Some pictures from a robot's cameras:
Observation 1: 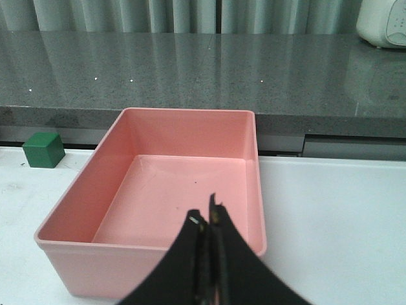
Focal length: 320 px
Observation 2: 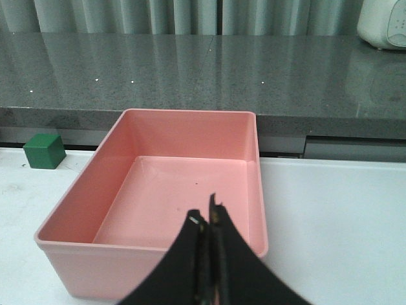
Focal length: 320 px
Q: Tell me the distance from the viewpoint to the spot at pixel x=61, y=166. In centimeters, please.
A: Estimated at 61.3 centimetres.
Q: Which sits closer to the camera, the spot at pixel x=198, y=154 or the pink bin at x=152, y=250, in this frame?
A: That would be the pink bin at x=152, y=250.
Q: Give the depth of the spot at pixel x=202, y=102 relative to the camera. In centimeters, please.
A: Approximately 62.5 centimetres.
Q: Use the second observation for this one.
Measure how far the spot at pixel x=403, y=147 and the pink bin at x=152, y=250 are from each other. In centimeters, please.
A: Around 51.8 centimetres, point to point.
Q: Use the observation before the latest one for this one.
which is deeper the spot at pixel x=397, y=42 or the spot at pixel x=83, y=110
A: That would be the spot at pixel x=397, y=42.
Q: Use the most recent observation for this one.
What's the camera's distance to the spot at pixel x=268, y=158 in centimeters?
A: 62.5 centimetres.
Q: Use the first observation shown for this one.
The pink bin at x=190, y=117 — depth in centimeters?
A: It's roughly 57.5 centimetres from the lens.
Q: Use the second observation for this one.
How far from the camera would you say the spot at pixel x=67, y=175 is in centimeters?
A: Around 58.8 centimetres.
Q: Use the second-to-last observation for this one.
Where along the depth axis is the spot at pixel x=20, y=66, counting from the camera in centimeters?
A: 82.0 centimetres or so.
